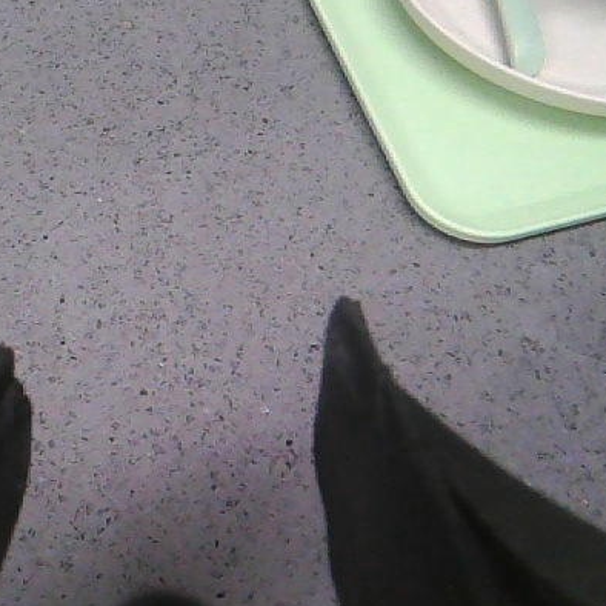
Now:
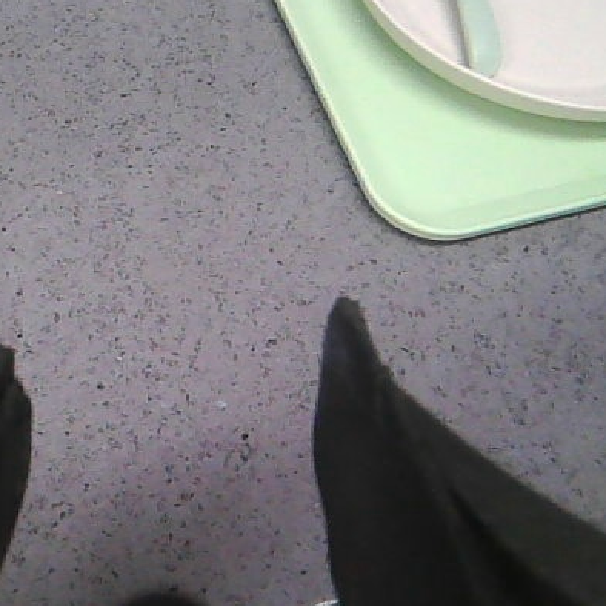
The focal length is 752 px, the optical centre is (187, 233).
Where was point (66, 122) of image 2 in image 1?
[105, 130]
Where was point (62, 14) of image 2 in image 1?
[99, 24]
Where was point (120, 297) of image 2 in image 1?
[162, 303]
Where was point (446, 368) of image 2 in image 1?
[494, 372]
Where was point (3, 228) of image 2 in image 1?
[45, 236]
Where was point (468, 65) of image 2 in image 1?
[510, 64]
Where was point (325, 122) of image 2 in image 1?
[364, 125]
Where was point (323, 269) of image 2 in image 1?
[365, 274]
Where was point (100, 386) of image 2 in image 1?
[143, 392]
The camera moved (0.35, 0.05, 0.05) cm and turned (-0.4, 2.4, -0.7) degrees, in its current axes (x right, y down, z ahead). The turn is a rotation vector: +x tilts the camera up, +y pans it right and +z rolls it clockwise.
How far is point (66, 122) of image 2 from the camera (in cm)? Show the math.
In image 1: (105, 130)
Lens distortion: small
Without the rotation = (105, 130) rotated by (0.4, -2.4, 0.7) degrees = (74, 123)
Shift in x = 74 - 66 = 8 px, too small to triangulate
Estimated depth ~ 36.8 cm
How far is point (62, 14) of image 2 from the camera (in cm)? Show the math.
In image 1: (99, 24)
Lens distortion: small
Without the rotation = (99, 24) rotated by (0.4, -2.4, 0.7) degrees = (69, 16)
Shift in x = 69 - 62 = 7 px, too small to triangulate
Estimated depth ~ 40.5 cm
